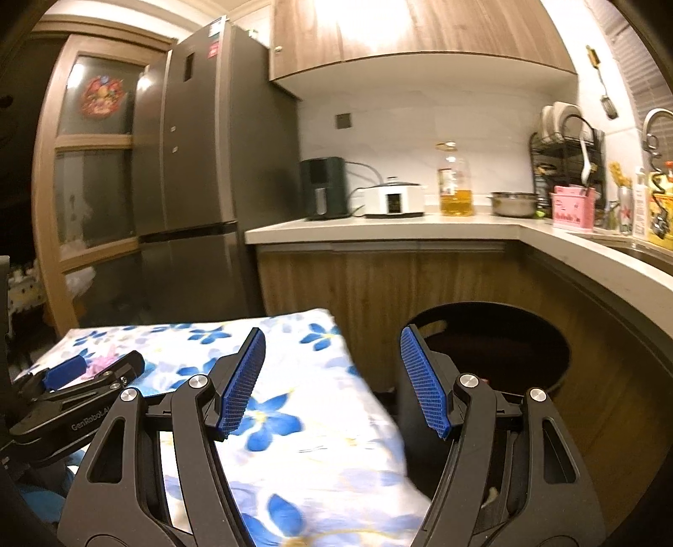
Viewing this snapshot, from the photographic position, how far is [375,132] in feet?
4.051

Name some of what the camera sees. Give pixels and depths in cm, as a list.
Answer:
- fridge [198,139]: 79.1 cm
- black bin [505,337]: 32.3 cm
- oil bottle [455,185]: 98.4 cm
- counter [379,227]: 80.0 cm

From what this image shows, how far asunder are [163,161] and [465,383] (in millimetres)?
1236

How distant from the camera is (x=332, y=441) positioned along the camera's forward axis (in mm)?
227

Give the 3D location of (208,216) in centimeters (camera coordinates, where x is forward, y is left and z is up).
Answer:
(85.9, 46.4, 18.9)

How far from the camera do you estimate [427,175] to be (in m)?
1.207

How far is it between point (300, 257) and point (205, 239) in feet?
1.252

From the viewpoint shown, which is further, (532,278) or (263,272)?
(263,272)

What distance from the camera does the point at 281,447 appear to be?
8.32 inches

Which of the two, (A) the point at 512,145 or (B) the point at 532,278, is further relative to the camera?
(A) the point at 512,145

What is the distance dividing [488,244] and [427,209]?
539mm

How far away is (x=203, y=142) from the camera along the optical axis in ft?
2.582

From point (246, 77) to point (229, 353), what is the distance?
1.097 metres

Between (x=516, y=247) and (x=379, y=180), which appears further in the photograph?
(x=379, y=180)

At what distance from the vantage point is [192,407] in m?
0.061

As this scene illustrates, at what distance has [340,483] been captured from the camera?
0.565 feet

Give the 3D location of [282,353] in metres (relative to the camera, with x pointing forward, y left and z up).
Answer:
(0.415, 0.087, -0.146)

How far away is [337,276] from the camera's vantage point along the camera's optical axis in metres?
0.905
